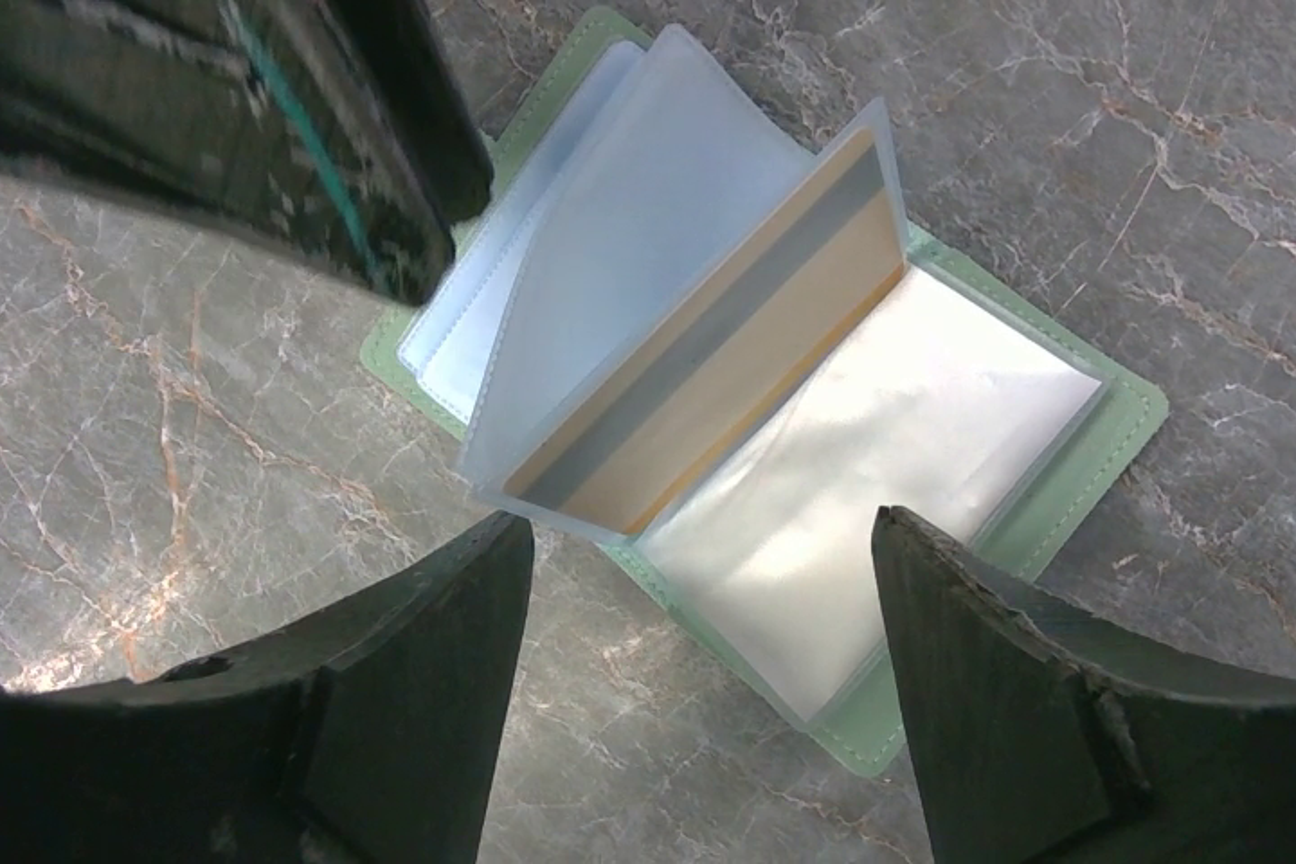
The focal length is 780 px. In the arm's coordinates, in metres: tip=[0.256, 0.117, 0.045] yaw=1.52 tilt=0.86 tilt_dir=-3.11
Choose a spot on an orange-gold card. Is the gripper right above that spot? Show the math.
Orange-gold card: at (724, 378)
Spot straight below the gripper: (713, 506)
Offset right in the image ~ 0.005 m
Offset up in the image ~ 0.027 m
Image right, in the arm's axes = (cos(yaw), sin(yaw)) = (cos(1.52), sin(1.52)) = (0.051, 0.999)
Image up, in the arm's axes = (-sin(yaw), cos(yaw)) = (-0.999, 0.051)
Move = offset right * image right + offset up * image up = 0.005 * (0.051, 0.999) + 0.027 * (-0.999, 0.051) = (-0.027, 0.006) m
New position = tip + move = (0.256, 0.117) + (-0.027, 0.006) = (0.229, 0.123) m
Distance to move = sqrt((-0.027)**2 + 0.006**2) = 0.028 m
Lined up (within 0.02 m)? 0.028 >= 0.02, so no
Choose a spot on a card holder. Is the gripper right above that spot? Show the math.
Card holder: at (886, 450)
Spot straight below the gripper: (713, 506)
Offset right in the image ~ 0.037 m
Offset up in the image ~ 0.012 m
Image right, in the arm's axes = (cos(yaw), sin(yaw)) = (cos(1.52), sin(1.52)) = (0.051, 0.999)
Image up, in the arm's axes = (-sin(yaw), cos(yaw)) = (-0.999, 0.051)
Move = offset right * image right + offset up * image up = 0.037 * (0.051, 0.999) + 0.012 * (-0.999, 0.051) = (-0.010, 0.038) m
New position = tip + move = (0.256, 0.117) + (-0.010, 0.038) = (0.246, 0.155) m
Distance to move = sqrt((-0.010)**2 + 0.038**2) = 0.039 m
Lined up (within 0.02 m)? 0.039 >= 0.02, so no
